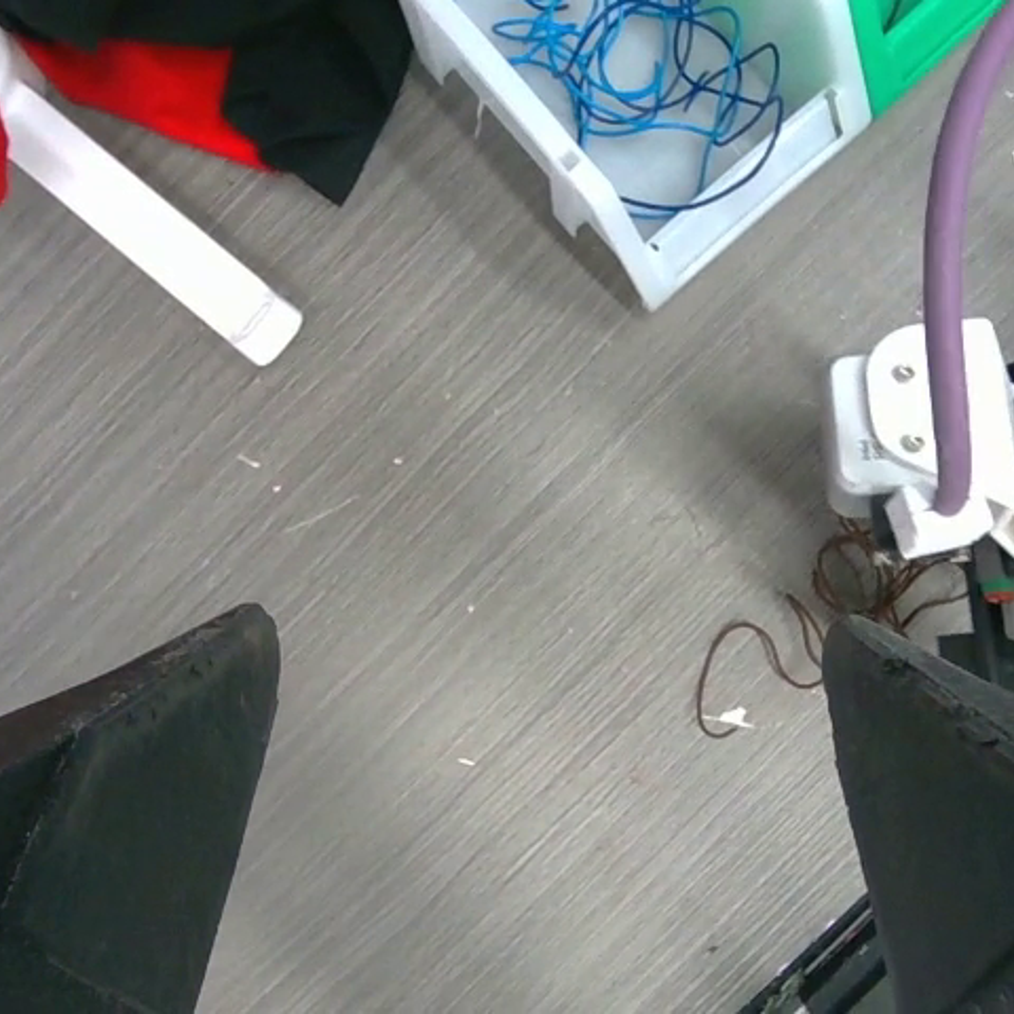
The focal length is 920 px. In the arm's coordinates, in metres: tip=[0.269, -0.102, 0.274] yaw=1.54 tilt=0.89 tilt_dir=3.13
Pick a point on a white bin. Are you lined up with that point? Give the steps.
White bin: at (639, 167)
Where the gripper would land if it went straight down: (573, 562)
Gap right in the picture ≈ 0.029 m
Gap up in the picture ≈ 0.174 m
Picture right, in the arm's axes = (cos(yaw), sin(yaw)) = (cos(1.54), sin(1.54)) = (0.031, 1.000)
Picture up, in the arm's axes = (-sin(yaw), cos(yaw)) = (-1.000, 0.031)
Move = gap right * picture right + gap up * picture up = 0.029 * (0.031, 1.000) + 0.174 * (-1.000, 0.031) = (-0.173, 0.034) m
New position = tip + move = (0.269, -0.102) + (-0.173, 0.034) = (0.096, -0.068) m
Distance to move = sqrt((-0.173)^2 + 0.034^2) = 0.176 m
Lined up (within 0.02 m)? 0.176 >= 0.02, so no
